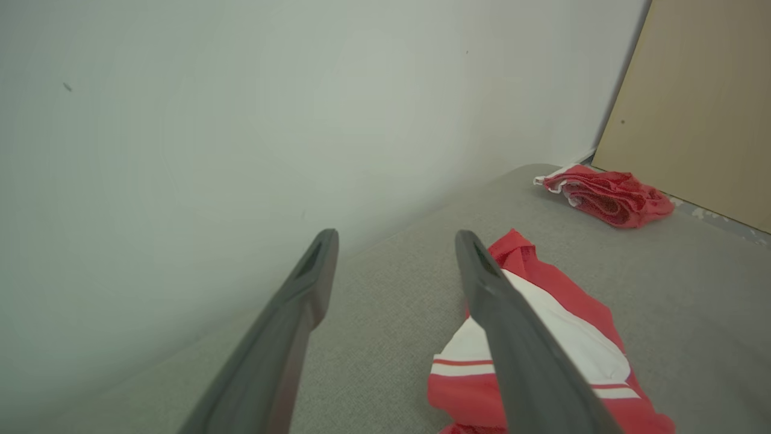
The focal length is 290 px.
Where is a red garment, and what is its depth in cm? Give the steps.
Location: (609, 194)
Endpoints: (593, 215), (615, 171)
Apparent size = sqrt((615 - 593)^2 + (215 - 171)^2) = 49 px
True size ≈ 6.9 cm
Distance = focal length * true size / apparent size = 290 * 6.9 / 49 = 40.8 cm
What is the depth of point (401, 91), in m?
0.497
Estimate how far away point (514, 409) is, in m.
0.066
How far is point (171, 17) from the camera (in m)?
0.286
